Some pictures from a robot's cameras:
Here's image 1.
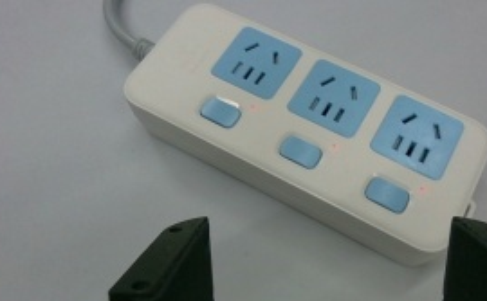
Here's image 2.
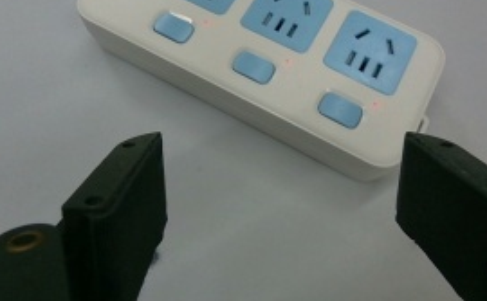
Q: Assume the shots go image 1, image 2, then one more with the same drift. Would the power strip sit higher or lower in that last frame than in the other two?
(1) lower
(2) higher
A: (2) higher
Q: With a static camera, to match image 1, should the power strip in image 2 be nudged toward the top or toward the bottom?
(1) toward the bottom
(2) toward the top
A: (1) toward the bottom
